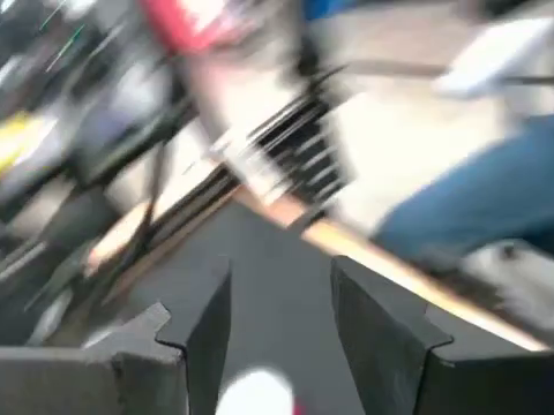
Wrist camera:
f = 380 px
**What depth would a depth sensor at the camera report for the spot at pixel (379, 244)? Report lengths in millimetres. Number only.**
513

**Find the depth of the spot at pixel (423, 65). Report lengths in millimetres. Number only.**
2370

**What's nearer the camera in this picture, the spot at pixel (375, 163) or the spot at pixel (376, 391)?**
spot at pixel (376, 391)

